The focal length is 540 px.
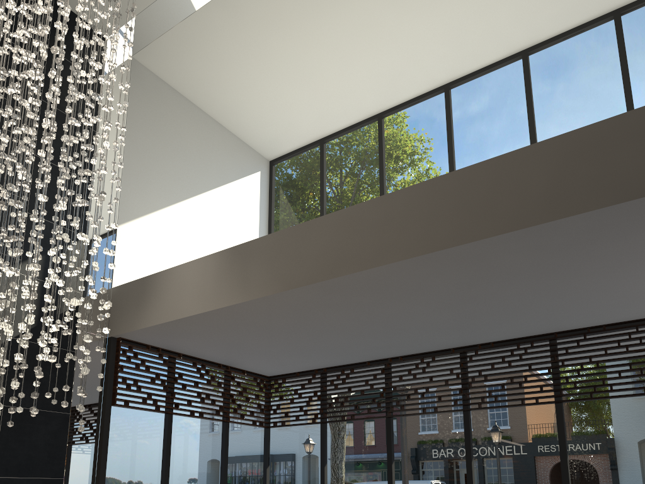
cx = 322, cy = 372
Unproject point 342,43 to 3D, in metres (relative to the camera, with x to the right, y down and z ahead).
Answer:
(0.21, -3.44, 5.68)

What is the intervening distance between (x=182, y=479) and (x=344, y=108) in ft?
15.6

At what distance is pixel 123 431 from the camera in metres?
5.18

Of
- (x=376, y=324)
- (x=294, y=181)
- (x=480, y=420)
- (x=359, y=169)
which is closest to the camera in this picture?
(x=376, y=324)

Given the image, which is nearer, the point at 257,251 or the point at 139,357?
the point at 257,251

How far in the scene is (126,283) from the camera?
515 centimetres

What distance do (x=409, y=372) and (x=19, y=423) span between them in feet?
12.1

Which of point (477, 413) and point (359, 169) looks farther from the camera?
point (359, 169)

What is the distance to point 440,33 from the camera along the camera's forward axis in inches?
219

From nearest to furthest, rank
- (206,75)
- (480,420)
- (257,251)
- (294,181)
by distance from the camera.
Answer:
(257,251) < (480,420) < (206,75) < (294,181)

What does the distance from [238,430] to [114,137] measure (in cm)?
341

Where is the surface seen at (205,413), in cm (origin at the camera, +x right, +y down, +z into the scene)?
(-128, 44, 593)

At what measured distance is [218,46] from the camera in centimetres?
571

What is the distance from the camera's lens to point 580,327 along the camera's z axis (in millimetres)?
4877

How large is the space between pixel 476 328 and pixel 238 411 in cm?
303

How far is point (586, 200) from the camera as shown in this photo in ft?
9.44

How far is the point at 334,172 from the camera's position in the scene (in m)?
7.00

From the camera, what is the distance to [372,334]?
5.08m

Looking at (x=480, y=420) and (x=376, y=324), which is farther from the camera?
(x=480, y=420)

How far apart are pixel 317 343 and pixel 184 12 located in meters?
3.48

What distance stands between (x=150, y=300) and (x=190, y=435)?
165cm

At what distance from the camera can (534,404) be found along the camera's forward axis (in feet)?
16.5

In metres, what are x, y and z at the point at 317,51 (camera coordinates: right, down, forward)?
(-0.06, -3.41, 5.78)
